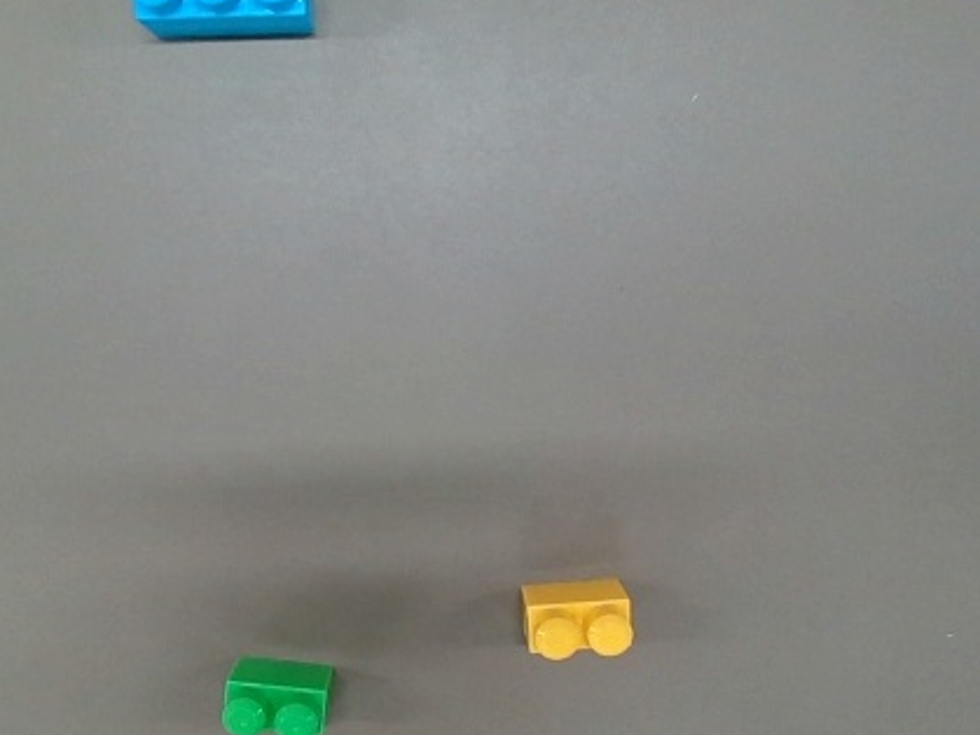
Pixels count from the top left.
From this view, does the yellow block located at [576, 619] appear narrower than 0.08 metres?
(1) No (2) Yes
-> 2
Getting the yellow block located at [576, 619] to the green two-stud brick located at [279, 701] means moving it which way on screen, right or left?
(1) left (2) right
-> 1
Is the width of the green two-stud brick located at [279, 701] shorter than 0.04 metres?
(1) No (2) Yes
-> 1
